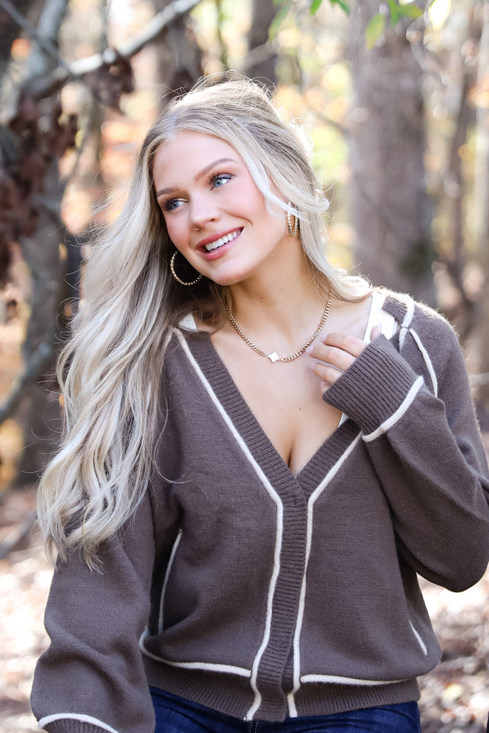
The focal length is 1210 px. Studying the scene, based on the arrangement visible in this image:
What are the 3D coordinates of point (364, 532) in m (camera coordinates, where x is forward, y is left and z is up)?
(2.48, -0.25, -0.34)

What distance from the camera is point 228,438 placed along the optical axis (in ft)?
8.41

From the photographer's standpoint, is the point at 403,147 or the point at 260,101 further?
the point at 403,147

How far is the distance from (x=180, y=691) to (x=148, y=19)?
15189 millimetres

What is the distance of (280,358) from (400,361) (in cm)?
34

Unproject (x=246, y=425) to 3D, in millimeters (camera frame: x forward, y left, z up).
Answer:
(2571, -3, -127)

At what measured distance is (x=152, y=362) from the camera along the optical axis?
272cm

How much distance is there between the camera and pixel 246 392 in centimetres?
266

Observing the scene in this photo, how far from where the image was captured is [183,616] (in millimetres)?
2582

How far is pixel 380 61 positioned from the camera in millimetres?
9529

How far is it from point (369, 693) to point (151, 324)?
3.13ft

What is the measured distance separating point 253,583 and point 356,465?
12.7 inches

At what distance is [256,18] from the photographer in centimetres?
973

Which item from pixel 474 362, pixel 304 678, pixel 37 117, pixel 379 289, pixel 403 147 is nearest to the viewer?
pixel 304 678

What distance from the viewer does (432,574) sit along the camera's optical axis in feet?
8.27

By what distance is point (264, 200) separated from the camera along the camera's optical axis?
267 cm

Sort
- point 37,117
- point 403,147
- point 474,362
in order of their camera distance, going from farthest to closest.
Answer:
1. point 474,362
2. point 403,147
3. point 37,117

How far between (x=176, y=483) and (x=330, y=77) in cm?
1782

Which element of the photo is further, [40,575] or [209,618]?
[40,575]

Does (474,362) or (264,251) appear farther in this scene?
(474,362)

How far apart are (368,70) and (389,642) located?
7.74 m

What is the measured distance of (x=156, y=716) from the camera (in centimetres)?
250

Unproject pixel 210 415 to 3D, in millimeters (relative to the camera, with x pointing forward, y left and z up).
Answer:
(2608, 74, -105)
